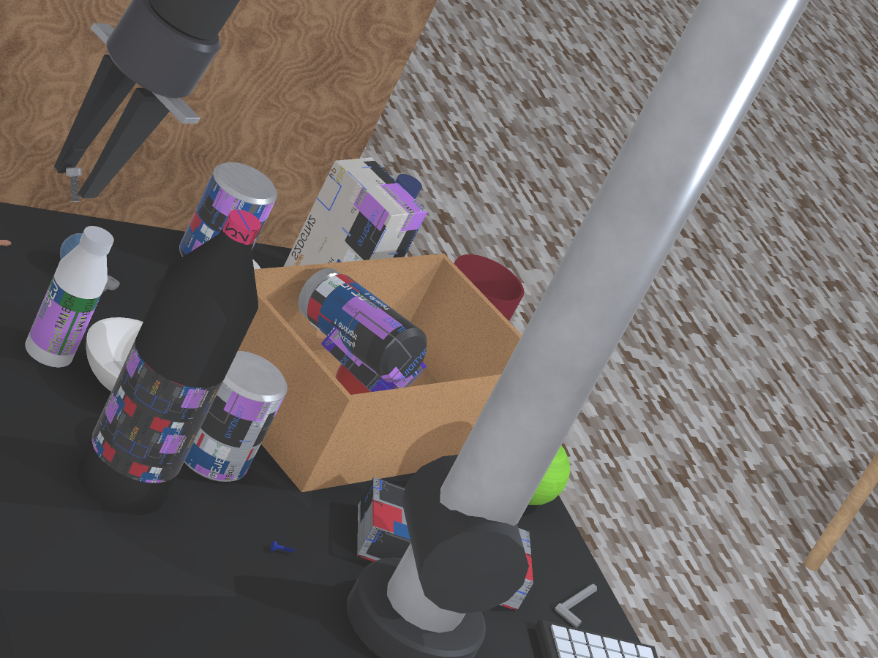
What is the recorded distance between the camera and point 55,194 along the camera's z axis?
2.908m

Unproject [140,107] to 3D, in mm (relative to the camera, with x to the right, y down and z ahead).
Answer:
(-229, -170, 1844)

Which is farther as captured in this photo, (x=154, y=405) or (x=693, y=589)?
(x=693, y=589)

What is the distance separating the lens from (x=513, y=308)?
262.1cm

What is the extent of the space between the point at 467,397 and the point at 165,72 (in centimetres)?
70.7

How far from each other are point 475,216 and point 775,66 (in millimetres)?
1566

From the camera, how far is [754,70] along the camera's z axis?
1.901 meters

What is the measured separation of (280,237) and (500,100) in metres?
1.972

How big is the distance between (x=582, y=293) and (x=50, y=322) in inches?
22.94

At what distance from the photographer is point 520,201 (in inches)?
183.25

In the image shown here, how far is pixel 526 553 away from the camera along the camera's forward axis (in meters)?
2.367

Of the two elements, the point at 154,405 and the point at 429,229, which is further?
the point at 429,229

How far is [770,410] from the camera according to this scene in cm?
440.8

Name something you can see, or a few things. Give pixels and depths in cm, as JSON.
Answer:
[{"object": "bolt", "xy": [74, 175], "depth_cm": 190.0}, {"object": "hex key", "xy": [572, 602], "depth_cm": 238.9}]

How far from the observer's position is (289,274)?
2447 mm

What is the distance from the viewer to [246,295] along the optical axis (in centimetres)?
211.1

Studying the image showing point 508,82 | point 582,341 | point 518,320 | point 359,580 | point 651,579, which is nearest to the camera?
point 582,341

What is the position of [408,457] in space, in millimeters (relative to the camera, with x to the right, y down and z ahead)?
(-31, 131, 2440)
